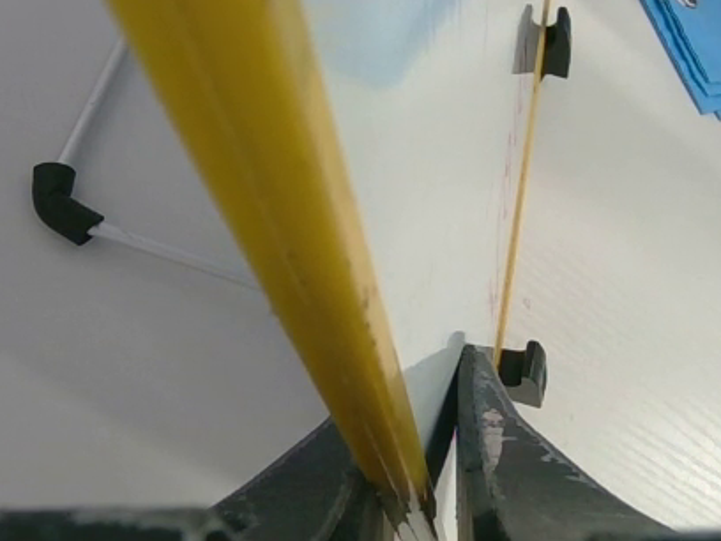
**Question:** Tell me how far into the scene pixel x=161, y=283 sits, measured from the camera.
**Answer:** 9.3 inches.

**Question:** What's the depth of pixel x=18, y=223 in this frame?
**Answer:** 8.9 inches.

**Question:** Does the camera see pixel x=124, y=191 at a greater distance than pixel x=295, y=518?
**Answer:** Yep.

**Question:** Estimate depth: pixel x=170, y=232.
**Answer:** 9.6 inches.

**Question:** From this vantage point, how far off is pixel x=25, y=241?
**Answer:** 8.9 inches.

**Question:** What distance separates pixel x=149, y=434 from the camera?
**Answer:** 8.6 inches.

